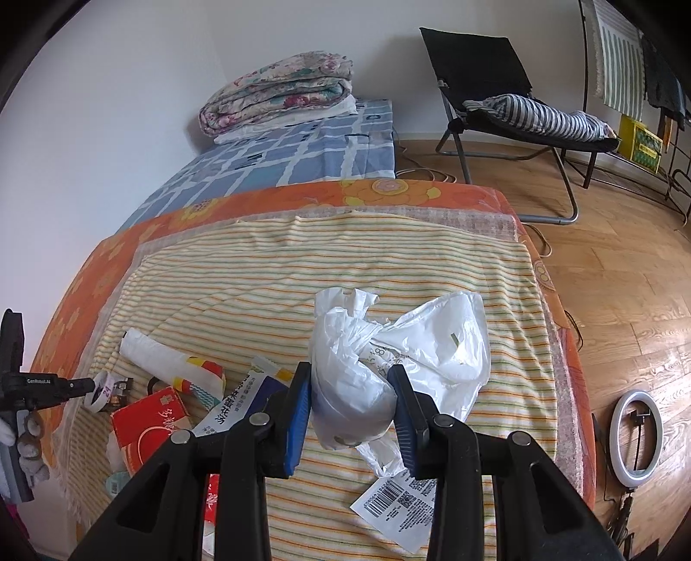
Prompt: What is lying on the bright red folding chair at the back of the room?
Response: The folding chair is black, not red, and a striped piece of bedding or cloth is lying on it.

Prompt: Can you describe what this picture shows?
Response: A black gripper is at a knotted white plastic bag above a striped cloth with several packages on it, in a room with a bed, a folding chair and a wooden floor.

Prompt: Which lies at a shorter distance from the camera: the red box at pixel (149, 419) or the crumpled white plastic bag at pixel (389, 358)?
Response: the crumpled white plastic bag

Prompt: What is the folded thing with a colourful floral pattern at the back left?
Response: It looks like a folded quilt or blanket.

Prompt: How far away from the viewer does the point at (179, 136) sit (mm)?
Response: approx. 944 millimetres

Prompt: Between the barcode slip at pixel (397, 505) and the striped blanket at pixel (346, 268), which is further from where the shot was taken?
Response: the striped blanket

